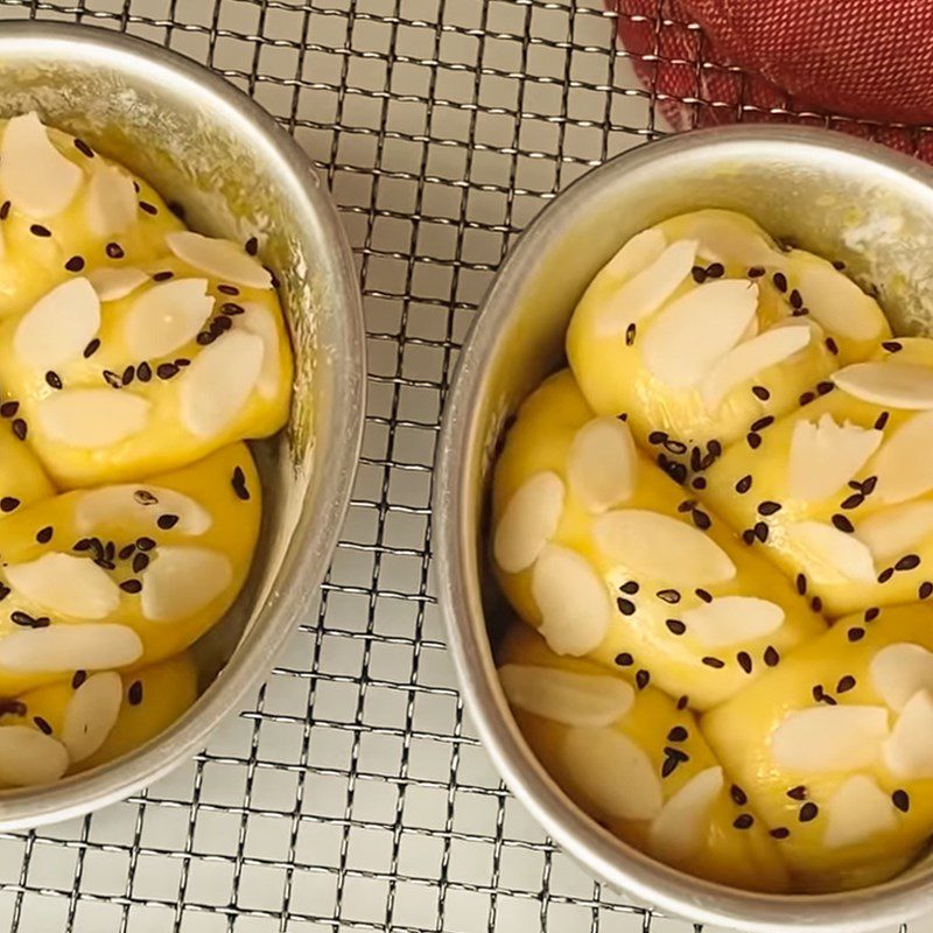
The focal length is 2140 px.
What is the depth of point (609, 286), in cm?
32.6
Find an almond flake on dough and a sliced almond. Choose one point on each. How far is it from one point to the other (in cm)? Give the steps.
Almond flake on dough: pixel (566, 694), depth ≈ 31.2 cm
Sliced almond: pixel (661, 548), depth ≈ 30.8 cm
Gap across the image ≈ 2.5 cm
Depth gap = 31.2 − 30.8 = 0.4 cm
Distance = √(gap across the image² + depth gap²) = √(2.5² + 0.4²) = 2.5 cm
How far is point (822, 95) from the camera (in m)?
0.361
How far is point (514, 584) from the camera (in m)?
0.318
